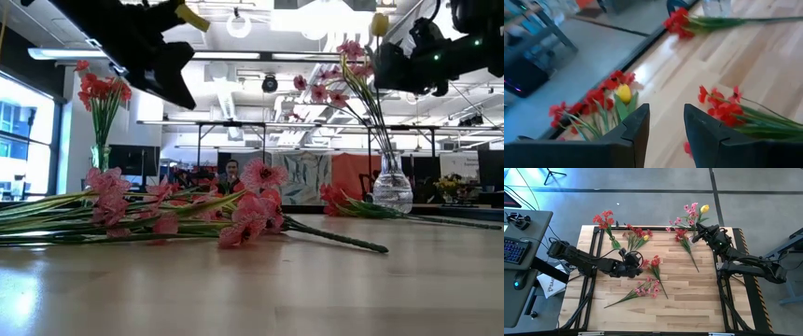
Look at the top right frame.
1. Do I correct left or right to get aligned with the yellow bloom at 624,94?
Left.
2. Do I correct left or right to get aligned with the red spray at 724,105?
Right.
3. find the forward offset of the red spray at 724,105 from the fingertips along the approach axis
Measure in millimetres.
117 mm.
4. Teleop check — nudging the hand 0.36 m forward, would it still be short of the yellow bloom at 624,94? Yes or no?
No.
